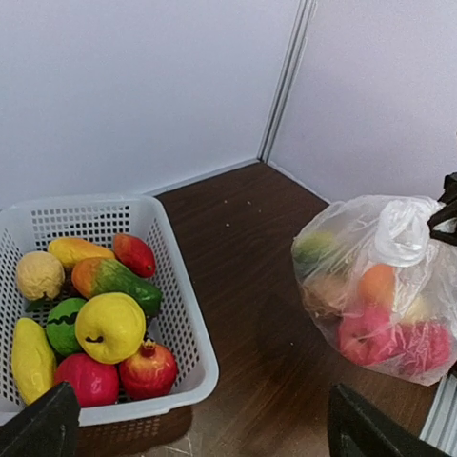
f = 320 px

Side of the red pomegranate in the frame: left.
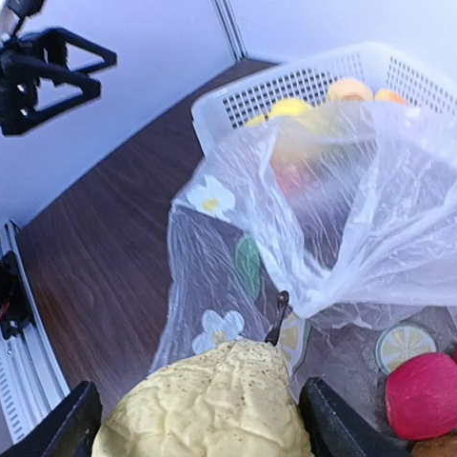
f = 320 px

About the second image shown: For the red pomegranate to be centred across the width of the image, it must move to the left.
